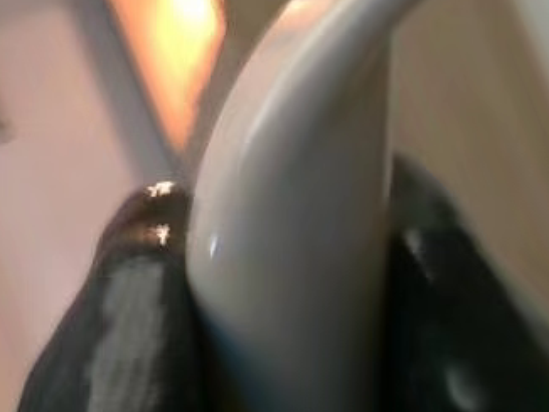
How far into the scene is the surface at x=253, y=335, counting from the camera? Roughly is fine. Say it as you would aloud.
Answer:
Sixty-six millimetres.
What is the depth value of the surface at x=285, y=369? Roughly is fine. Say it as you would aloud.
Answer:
Sixty-seven millimetres.
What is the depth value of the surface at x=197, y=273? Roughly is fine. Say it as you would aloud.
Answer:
Sixty-six millimetres.
